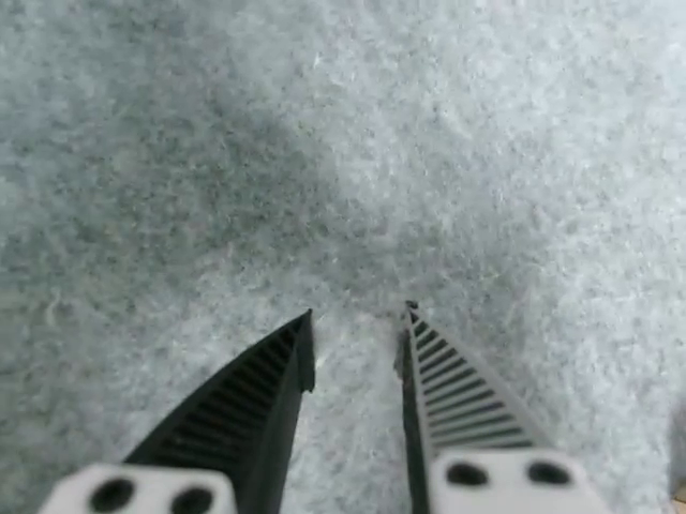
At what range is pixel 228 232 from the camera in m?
0.177

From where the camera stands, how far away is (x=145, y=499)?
70 mm

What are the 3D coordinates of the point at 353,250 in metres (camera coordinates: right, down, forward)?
(0.004, -0.003, 0.201)

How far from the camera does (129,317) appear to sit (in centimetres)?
15.8

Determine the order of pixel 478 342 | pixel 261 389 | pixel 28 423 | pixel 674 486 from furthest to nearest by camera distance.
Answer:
pixel 674 486
pixel 478 342
pixel 28 423
pixel 261 389

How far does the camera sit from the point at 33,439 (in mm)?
140

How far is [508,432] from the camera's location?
91 mm

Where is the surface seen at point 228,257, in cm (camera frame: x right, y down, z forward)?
(-4.2, 0.1, 17.6)

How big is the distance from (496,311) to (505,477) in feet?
0.518

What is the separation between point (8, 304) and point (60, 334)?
17 mm

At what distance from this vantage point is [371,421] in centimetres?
19.0

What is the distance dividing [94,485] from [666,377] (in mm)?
304

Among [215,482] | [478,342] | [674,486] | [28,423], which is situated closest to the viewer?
[215,482]

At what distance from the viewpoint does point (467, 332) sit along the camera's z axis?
0.220m

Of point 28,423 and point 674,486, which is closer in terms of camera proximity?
point 28,423

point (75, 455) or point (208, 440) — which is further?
point (75, 455)

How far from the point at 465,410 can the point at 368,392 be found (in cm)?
9.7

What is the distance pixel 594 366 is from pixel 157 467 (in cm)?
23.7

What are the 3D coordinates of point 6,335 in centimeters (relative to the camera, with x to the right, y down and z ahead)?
(-9.9, 2.3, 14.2)

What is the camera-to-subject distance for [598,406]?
24.8cm

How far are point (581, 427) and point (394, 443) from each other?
0.108 m

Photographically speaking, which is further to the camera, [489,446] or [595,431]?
[595,431]

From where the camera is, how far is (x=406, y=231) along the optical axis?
0.708ft
